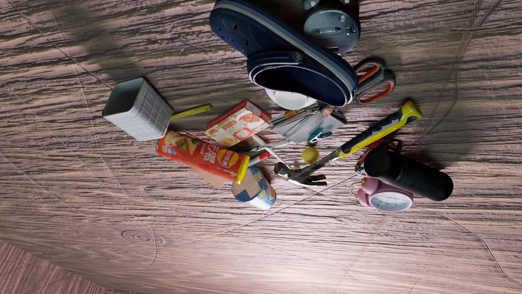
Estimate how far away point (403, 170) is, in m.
0.74
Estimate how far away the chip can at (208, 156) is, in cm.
89.4
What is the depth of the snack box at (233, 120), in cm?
83.2
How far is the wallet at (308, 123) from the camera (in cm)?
76.8
